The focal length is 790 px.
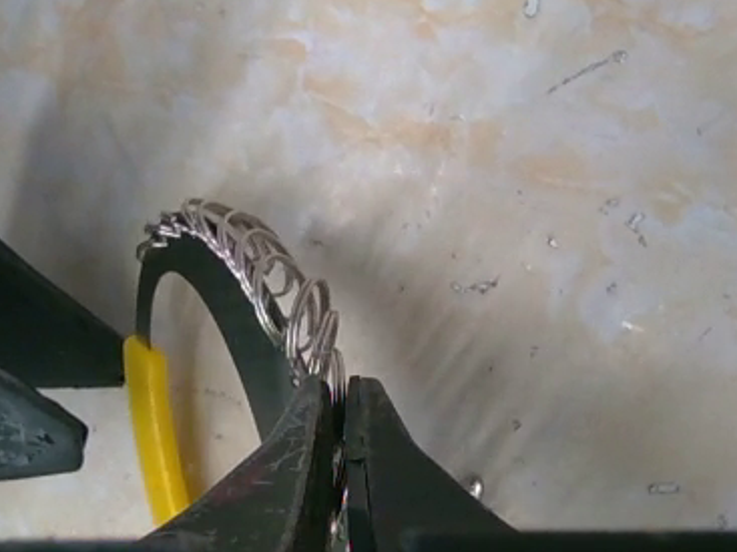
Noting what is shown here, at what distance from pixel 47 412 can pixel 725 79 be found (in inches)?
6.60

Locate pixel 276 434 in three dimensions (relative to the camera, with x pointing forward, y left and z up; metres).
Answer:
(0.109, 0.013, -0.022)

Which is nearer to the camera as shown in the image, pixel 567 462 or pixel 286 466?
pixel 286 466

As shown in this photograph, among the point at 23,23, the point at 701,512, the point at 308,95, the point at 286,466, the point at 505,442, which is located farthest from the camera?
the point at 23,23

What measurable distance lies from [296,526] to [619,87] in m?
0.137

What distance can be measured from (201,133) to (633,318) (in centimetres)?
13.3

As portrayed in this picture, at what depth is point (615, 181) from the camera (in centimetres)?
17.8

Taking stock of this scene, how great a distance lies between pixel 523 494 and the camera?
0.184 metres

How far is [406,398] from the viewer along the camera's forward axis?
0.198m

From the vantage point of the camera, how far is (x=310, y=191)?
214mm

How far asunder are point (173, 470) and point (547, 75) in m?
0.144

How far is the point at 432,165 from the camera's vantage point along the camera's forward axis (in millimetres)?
198

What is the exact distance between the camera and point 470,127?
194mm

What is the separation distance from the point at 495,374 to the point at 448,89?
71 mm

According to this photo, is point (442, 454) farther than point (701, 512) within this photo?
Yes

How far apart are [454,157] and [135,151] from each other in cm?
10.5

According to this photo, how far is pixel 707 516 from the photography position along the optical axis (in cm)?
16.6

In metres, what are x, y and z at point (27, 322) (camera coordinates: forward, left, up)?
(0.228, 0.099, -0.013)

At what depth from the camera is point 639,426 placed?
173 mm

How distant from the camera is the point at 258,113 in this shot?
0.223 m

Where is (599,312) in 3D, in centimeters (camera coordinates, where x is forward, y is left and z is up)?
(17.8, -5.2, -0.8)

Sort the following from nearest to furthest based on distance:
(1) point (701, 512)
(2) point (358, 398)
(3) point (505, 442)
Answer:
1. (2) point (358, 398)
2. (1) point (701, 512)
3. (3) point (505, 442)

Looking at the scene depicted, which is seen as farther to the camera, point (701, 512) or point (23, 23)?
point (23, 23)
